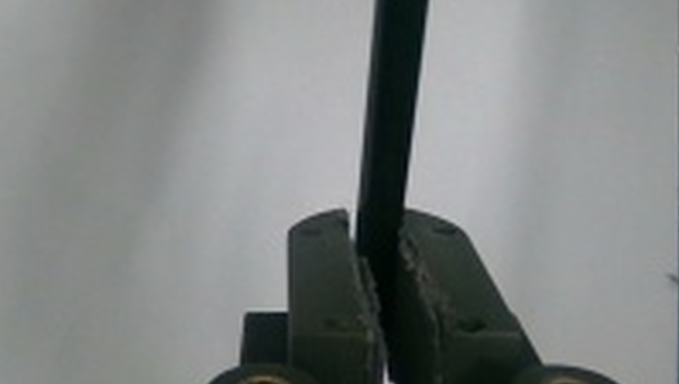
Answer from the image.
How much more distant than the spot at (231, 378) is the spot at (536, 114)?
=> Close to 14 centimetres.
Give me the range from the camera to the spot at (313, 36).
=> About 21 centimetres from the camera.
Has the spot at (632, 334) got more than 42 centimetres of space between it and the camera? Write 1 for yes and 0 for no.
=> 0
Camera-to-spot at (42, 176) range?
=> About 19 centimetres from the camera.
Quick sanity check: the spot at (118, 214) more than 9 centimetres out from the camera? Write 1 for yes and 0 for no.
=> 1
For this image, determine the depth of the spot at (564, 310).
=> Depth: 19 centimetres.
